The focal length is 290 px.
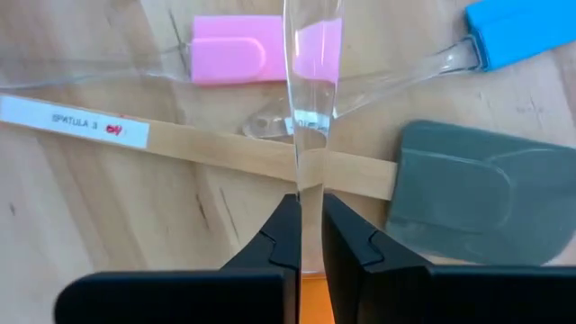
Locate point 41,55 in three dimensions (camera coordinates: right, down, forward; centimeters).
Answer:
(-11.9, -5.1, 14.1)

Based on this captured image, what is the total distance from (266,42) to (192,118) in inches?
1.97

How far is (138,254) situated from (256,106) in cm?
9.4

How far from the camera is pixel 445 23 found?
0.450 feet

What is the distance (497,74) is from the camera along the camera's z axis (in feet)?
0.452

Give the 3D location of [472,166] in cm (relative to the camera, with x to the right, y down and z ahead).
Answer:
(8.4, 0.3, 13.2)

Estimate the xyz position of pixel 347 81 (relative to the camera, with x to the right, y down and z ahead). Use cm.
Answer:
(2.9, -3.8, 13.9)

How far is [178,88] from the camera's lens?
14.0 centimetres

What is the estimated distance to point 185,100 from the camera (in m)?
0.141

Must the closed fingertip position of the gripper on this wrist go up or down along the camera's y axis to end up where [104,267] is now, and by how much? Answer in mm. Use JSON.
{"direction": "down", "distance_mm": 35}

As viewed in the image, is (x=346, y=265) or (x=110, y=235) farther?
(x=110, y=235)

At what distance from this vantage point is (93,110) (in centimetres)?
13.9

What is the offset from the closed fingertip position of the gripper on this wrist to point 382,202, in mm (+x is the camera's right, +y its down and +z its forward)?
(35, 2, 31)

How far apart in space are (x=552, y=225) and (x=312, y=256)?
0.361 ft

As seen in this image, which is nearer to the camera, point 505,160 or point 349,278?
point 349,278

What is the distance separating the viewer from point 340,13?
0.450 ft

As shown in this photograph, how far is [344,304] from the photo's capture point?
80 millimetres

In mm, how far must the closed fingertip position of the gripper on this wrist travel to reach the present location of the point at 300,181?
30

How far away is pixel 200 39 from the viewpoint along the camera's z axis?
135 millimetres

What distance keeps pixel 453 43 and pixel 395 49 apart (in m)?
0.027

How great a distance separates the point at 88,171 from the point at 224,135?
0.071 metres

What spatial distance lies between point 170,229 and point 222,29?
0.324ft

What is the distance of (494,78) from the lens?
0.138 meters

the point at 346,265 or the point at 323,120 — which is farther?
the point at 323,120

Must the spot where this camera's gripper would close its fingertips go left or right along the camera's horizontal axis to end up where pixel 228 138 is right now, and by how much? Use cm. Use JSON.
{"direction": "left", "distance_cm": 3.8}
